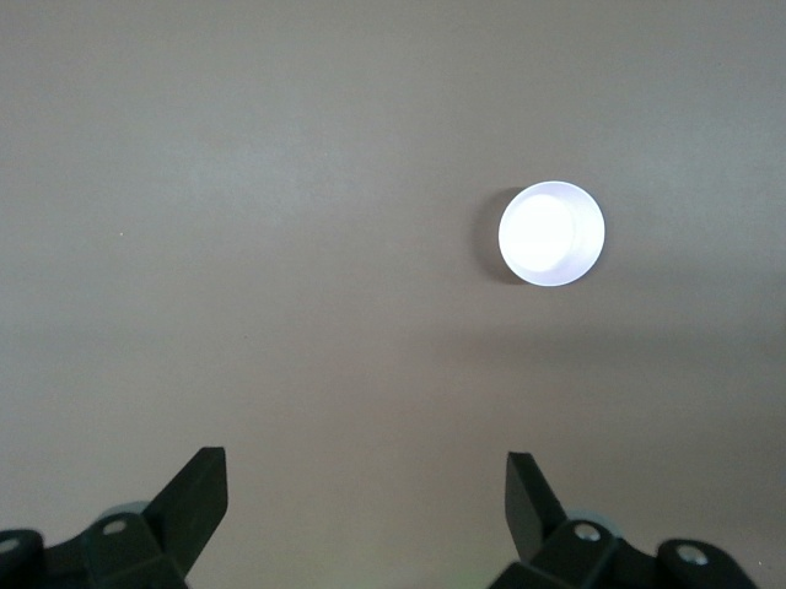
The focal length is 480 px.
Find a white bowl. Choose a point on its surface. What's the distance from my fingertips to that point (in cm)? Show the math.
Where the fingertips would meet: pixel (366, 479), depth ~ 16.4 cm
White bowl: pixel (552, 233), depth ~ 58.5 cm
Forward = object depth - fingertip depth = 58.5 - 16.4 = 42.1 cm
Right of the fingertips ~ 20.1 cm
Down from the fingertips ~ -14.4 cm
Distance = sqrt(forward**2 + right**2 + down**2) = sqrt(42.1**2 + 20.1**2 + (-14.4)**2) = 48.8 cm
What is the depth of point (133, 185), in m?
0.601
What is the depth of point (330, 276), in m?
0.608
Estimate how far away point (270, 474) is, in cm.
65.9
